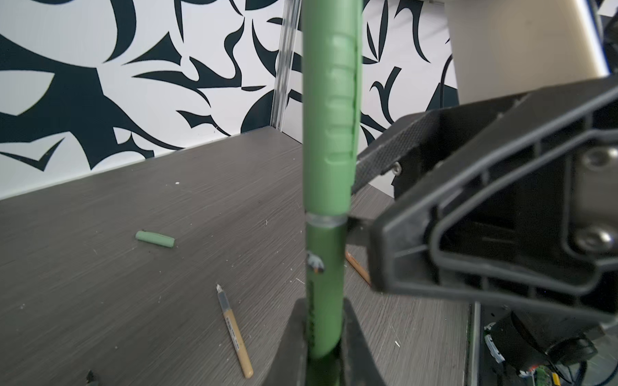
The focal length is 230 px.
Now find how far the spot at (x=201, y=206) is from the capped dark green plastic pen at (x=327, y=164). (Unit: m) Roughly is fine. ~0.48 metres
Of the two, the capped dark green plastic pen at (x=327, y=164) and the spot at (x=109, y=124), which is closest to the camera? The capped dark green plastic pen at (x=327, y=164) is nearer.
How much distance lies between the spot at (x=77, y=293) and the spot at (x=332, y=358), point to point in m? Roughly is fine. About 0.40 metres apart.
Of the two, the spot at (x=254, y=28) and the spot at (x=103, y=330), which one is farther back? My answer is the spot at (x=254, y=28).
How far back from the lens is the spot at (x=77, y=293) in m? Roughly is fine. 0.32 metres or so.
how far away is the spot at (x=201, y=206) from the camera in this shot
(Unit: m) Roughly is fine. Approximately 0.48 metres.
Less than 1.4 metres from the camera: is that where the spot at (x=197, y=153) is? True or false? True
